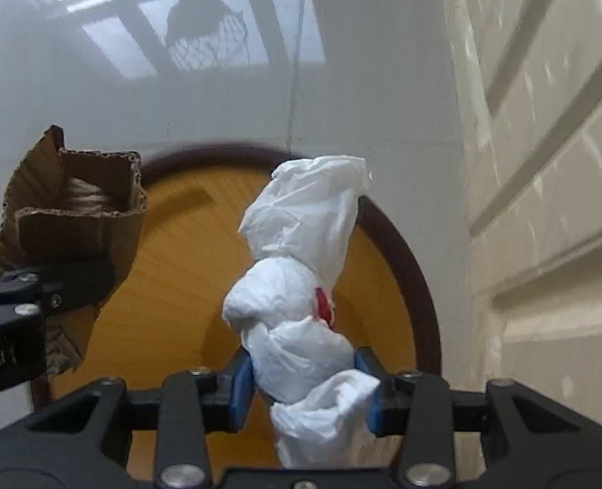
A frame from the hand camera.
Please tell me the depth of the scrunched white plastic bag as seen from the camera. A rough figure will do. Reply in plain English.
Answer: The distance from the camera to the scrunched white plastic bag is 137 mm.
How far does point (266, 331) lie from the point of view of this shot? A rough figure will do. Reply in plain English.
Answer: The distance between the lens and point (266, 331) is 127 mm.
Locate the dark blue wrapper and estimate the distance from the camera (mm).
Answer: I don't see any dark blue wrapper in this image.
